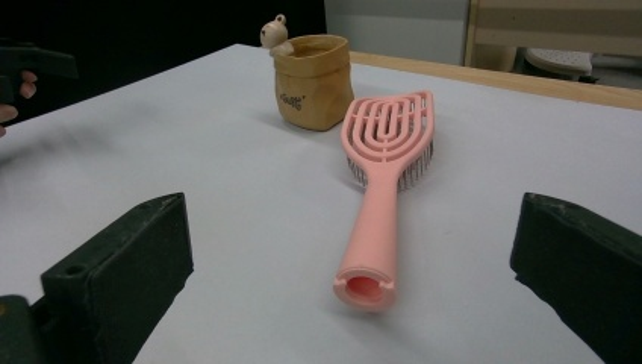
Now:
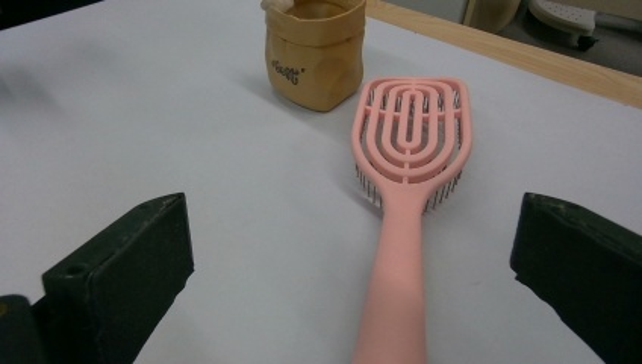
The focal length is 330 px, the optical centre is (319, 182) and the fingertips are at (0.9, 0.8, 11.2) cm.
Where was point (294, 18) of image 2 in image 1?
[293, 58]
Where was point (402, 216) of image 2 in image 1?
[381, 184]
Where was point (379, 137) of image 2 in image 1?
[363, 134]
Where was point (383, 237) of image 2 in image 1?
[365, 202]
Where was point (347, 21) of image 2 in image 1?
[334, 56]
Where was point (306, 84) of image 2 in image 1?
[307, 108]
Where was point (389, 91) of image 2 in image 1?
[372, 105]
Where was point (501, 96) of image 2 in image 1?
[473, 106]
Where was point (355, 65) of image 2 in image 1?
[345, 92]
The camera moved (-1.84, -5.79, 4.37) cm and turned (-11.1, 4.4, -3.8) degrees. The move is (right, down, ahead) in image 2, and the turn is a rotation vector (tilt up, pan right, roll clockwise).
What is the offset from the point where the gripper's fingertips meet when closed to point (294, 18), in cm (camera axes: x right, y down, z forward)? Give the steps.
Same point in image 1: (293, 58)
Lens distortion: small
Corrected for the turn = (293, 58) rotated by (11.1, -4.4, 3.8) degrees = (275, -26)
Parallax in y = -26 - 18 = -44 px
Pixels from centre = -26 - 182 = -208 px
Depth = (focal length × move down - pixels from centre × move ahead) / parallax = (330 × (-5.79) - (-208) × 4.37) / (-44) = (-1910.7 - (-908.96)) / (-44) = -1001.74 / (-44) = 22.8 cm
Right of the camera = (x - centre x) × depth / focal length = (294 - 319) × 22.8 / 330 = -1.7 cm
Down from the camera = (y - centre y) × depth / focal length = (18 - 182) × 22.8 / 330 = -11.3 cm
Offset = (right, down, depth) - fingertips = (-1.7, -11.3, 22.8) - (0.9, 0.8, 11.2) = (-2.6, -12.1, 11.6) cm
Between the fingers? no
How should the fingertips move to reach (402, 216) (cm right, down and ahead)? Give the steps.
Same point in image 1: (381, 184)
Lens distortion: small
Corrected for the turn = (381, 184) rotated by (11.1, -4.4, 3.8) degrees = (358, 123)
Parallax in y = 123 - 216 = -93 px
Pixels from centre = 123 - 182 = -59 px
Depth = (focal length × move down - pixels from centre × move ahead) / parallax = (330 × (-5.79) - (-59) × 4.37) / (-93) = (-1910.7 - (-257.83)) / (-93) = -1652.87 / (-93) = 17.8 cm
Right of the camera = (x - centre x) × depth / focal length = (402 - 319) × 17.8 / 330 = 4.5 cm
Down from the camera = (y - centre y) × depth / focal length = (216 - 182) × 17.8 / 330 = 1.8 cm
Offset = (right, down, depth) - fingertips = (4.5, 1.8, 17.8) - (0.9, 0.8, 11.2) = (3.6, 1.0, 6.6) cm
Between the fingers? no
